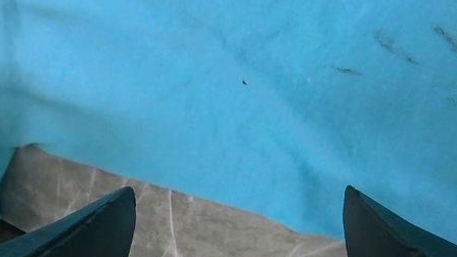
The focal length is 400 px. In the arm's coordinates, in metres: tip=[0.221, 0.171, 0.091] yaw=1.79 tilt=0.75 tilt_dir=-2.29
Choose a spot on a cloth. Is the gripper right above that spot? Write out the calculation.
Cloth: pixel (258, 57)
Where the gripper would land: (317, 143)
Offset right in the image ≈ -0.035 m
Offset up in the image ≈ 0.044 m
Image right, in the arm's axes = (cos(yaw), sin(yaw)) = (cos(1.79), sin(1.79)) = (-0.217, 0.976)
Image up, in the arm's axes = (-sin(yaw), cos(yaw)) = (-0.976, -0.217)
Move = offset right · image right + offset up · image up = -0.035 · (-0.217, 0.976) + 0.044 · (-0.976, -0.217) = (-0.035, -0.044) m
New position = tip + move = (0.221, 0.171) + (-0.035, -0.044) = (0.186, 0.127) m
Distance to move = √((-0.035)² + (-0.044)²) = 0.056 m
Lined up (within 0.02 m)? 0.056 ≥ 0.02, so no
